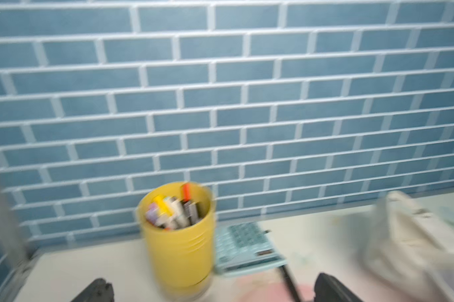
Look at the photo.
For alignment with the calculator near 248,253, the direction of travel is right.
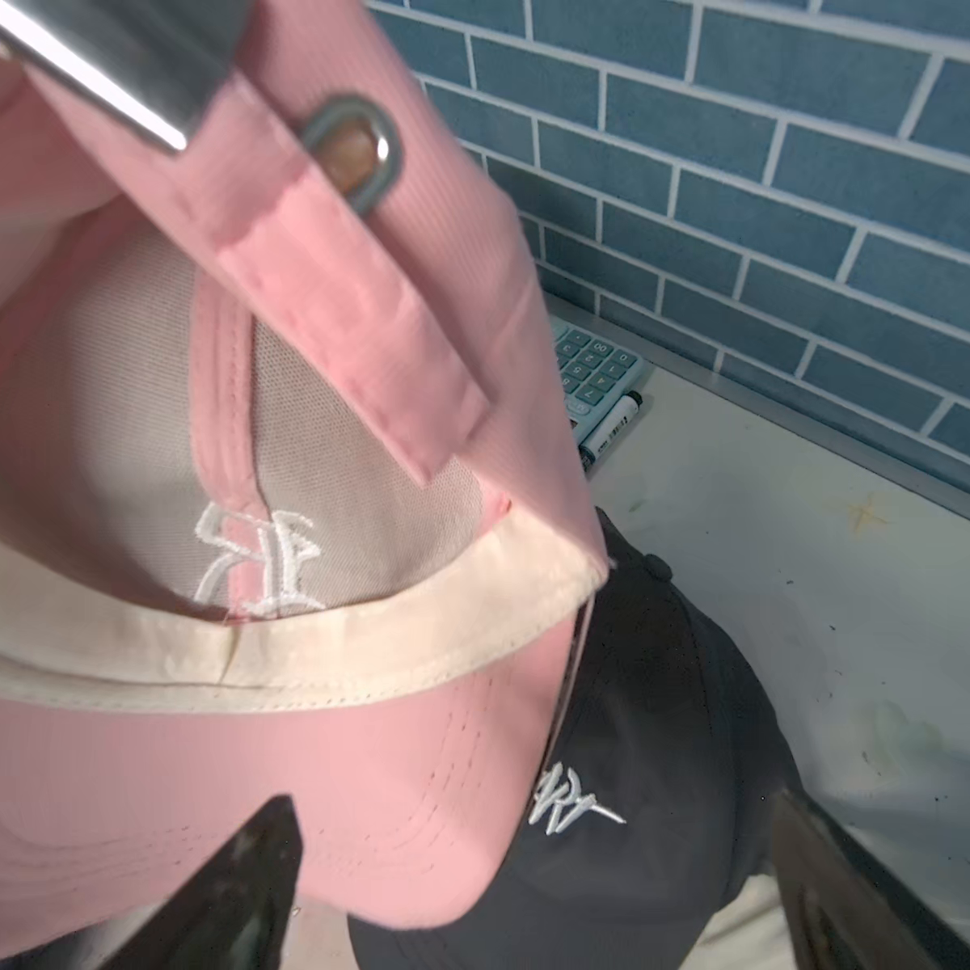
For alignment with the calculator near 600,369, the direction of travel is right.
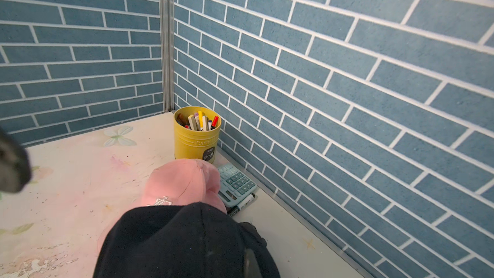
For alignment with the marker near 248,199, the direction of travel is right.
